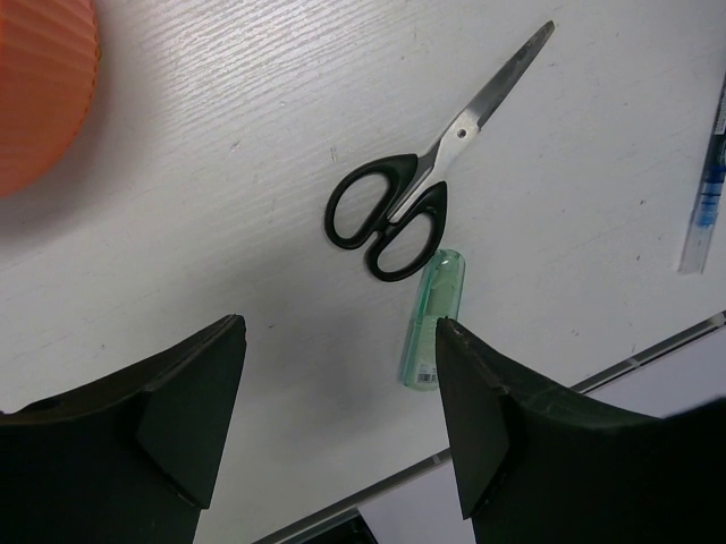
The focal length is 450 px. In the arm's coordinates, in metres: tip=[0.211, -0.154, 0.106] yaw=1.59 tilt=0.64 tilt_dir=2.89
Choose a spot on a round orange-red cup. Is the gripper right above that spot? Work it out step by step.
Round orange-red cup: at (49, 36)
Spot straight below the gripper: (311, 260)
Gap right in the image ≈ -0.085 m
Gap up in the image ≈ 0.092 m
Image right, in the arm's axes = (cos(yaw), sin(yaw)) = (cos(1.59), sin(1.59)) = (-0.019, 1.000)
Image up, in the arm's axes = (-sin(yaw), cos(yaw)) = (-1.000, -0.019)
Move = gap right × image right + gap up × image up = -0.085 × (-0.019, 1.000) + 0.092 × (-1.000, -0.019) = (-0.090, -0.087) m
Target = tip + move = (0.211, -0.154) + (-0.090, -0.087) = (0.121, -0.241) m
Length of the move = √((-0.090)² + (-0.087)²) = 0.125 m
Lined up (within 0.02 m)? 0.125 ≥ 0.02, so no
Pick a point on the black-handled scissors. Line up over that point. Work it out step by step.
Black-handled scissors: at (416, 186)
Spot straight below the gripper: (311, 260)
Gap right in the image ≈ 0.057 m
Gap up in the image ≈ 0.039 m
Image right, in the arm's axes = (cos(yaw), sin(yaw)) = (cos(1.59), sin(1.59)) = (-0.019, 1.000)
Image up, in the arm's axes = (-sin(yaw), cos(yaw)) = (-1.000, -0.019)
Move = gap right × image right + gap up × image up = 0.057 × (-0.019, 1.000) + 0.039 × (-1.000, -0.019) = (-0.040, 0.056) m
Target = tip + move = (0.211, -0.154) + (-0.040, 0.056) = (0.171, -0.098) m
Length of the move = √((-0.040)² + 0.056²) = 0.069 m
Lined up before the move (within 0.02 m)? 0.069 ≥ 0.02, so no
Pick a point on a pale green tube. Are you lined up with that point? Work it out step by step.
Pale green tube: at (442, 280)
Spot straight below the gripper: (311, 260)
Gap right in the image ≈ 0.073 m
Gap up in the image ≈ -0.013 m
Image right, in the arm's axes = (cos(yaw), sin(yaw)) = (cos(1.59), sin(1.59)) = (-0.019, 1.000)
Image up, in the arm's axes = (-sin(yaw), cos(yaw)) = (-1.000, -0.019)
Move = gap right × image right + gap up × image up = 0.073 × (-0.019, 1.000) + (-0.013) × (-1.000, -0.019) = (0.012, 0.073) m
Target = tip + move = (0.211, -0.154) + (0.012, 0.073) = (0.223, -0.081) m
Length of the move = √(0.012² + 0.073²) = 0.074 m
Lined up (within 0.02 m)? 0.074 ≥ 0.02, so no
